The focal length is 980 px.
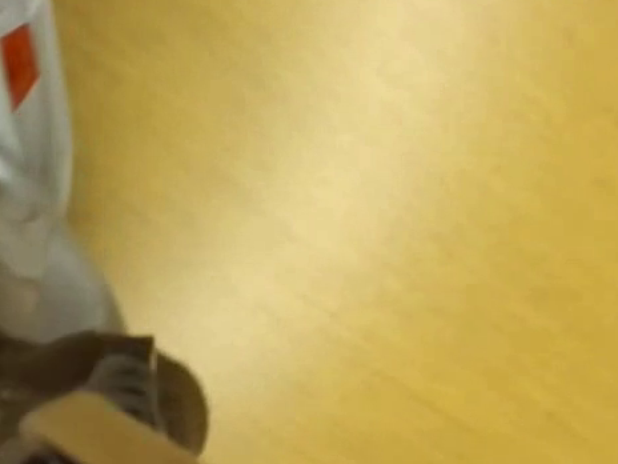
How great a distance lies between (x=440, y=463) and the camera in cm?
39.2

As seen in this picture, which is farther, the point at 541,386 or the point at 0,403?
the point at 541,386

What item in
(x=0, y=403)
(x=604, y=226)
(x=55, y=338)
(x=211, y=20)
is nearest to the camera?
(x=0, y=403)

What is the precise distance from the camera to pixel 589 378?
39.3cm

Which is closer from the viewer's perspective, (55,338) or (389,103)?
(55,338)

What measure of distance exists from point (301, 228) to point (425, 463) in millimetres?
116

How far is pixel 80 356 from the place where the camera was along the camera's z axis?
0.214m

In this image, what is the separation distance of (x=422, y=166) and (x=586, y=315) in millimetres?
95

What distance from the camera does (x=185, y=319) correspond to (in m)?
0.343

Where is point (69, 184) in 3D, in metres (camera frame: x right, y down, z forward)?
(-0.076, -0.015, 0.304)

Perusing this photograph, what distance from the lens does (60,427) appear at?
0.378 ft

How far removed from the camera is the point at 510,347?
1.244 feet

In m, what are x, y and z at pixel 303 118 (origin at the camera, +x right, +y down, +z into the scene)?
(-0.002, -0.038, 0.326)

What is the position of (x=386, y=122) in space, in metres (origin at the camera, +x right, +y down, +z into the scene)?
(0.026, -0.037, 0.334)

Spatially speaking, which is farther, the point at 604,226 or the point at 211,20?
the point at 604,226

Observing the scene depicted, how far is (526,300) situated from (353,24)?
12.7cm

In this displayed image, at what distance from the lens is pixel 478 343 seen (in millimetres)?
376

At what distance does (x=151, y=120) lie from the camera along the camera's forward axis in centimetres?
31.4

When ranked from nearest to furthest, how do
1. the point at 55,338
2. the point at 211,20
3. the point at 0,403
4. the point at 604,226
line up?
the point at 0,403 < the point at 55,338 < the point at 211,20 < the point at 604,226

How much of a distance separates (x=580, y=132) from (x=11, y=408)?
0.228 m

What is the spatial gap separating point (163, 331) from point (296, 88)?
9.7cm

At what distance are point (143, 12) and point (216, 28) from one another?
24 millimetres

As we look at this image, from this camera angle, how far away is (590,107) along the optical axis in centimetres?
34.9
